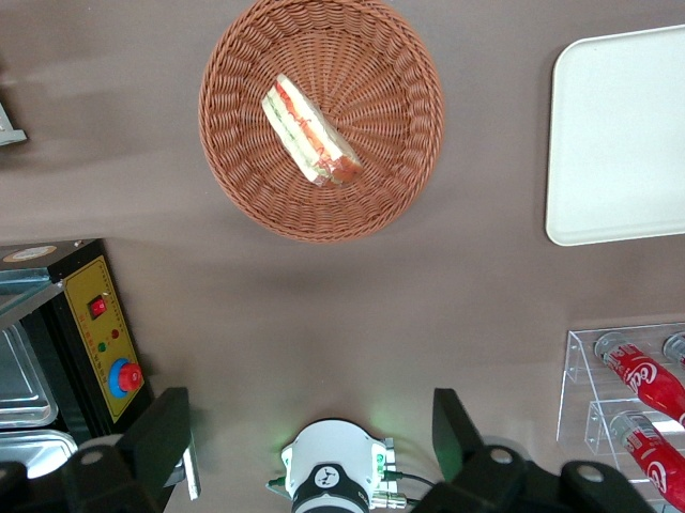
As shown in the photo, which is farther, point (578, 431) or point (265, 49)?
point (578, 431)

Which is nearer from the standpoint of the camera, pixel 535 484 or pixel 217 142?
pixel 535 484

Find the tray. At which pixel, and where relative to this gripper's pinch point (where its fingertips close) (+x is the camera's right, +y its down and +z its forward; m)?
[620, 138], offset (0.374, -0.216, 0.379)

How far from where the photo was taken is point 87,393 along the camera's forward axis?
1.861ft

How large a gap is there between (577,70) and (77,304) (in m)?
0.709

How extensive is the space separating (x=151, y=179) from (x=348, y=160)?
0.297m

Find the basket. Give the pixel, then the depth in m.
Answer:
(241,71), 0.504 m

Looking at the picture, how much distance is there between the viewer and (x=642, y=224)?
0.586m

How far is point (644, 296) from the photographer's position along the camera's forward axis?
0.629 meters

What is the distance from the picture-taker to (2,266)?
0.519 metres

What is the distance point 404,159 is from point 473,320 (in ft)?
0.918

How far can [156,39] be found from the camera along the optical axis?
0.513m

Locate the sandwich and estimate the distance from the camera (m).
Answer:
(311, 129), 0.454 m

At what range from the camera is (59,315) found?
1.705 feet

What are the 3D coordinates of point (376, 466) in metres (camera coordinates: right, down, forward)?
(0.051, 0.342, 0.691)

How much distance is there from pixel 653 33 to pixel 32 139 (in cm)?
80.5

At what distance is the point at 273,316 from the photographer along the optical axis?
0.658 meters

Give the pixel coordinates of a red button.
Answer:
[130,377]

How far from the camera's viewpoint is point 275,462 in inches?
30.48

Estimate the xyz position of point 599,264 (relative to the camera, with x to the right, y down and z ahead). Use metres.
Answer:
(0.376, 0.004, 0.610)

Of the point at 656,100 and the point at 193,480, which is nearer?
the point at 656,100
